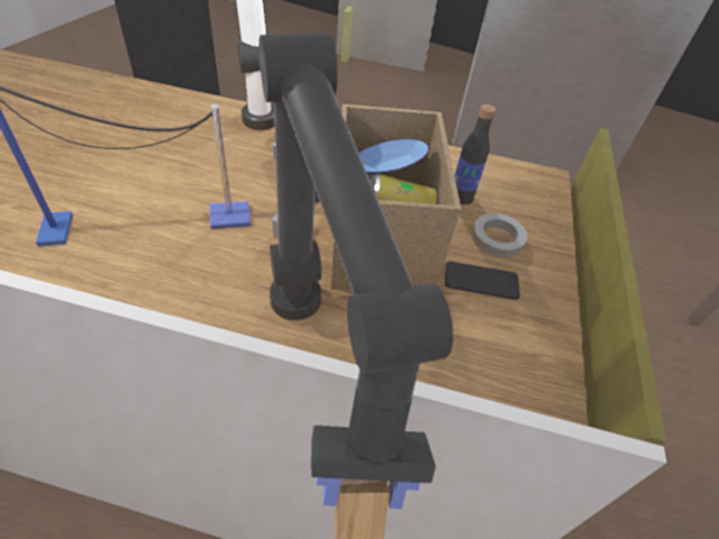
<question>is the block near column 361, row 509 nearer to camera compared to the phone near column 482, row 280</question>
<answer>Yep.</answer>
<question>Check whether the spot at column 530, row 217 lies at a greater depth than the plate near column 392, row 155.</question>
<answer>Yep.</answer>
<question>Is the spot at column 337, row 476 set back farther from the camera than the spot at column 127, row 440?</question>
<answer>Nope.</answer>
<question>Who's closer to the camera, the spot at column 522, row 111 or the spot at column 352, row 151?</question>
<answer>spot at column 352, row 151</answer>
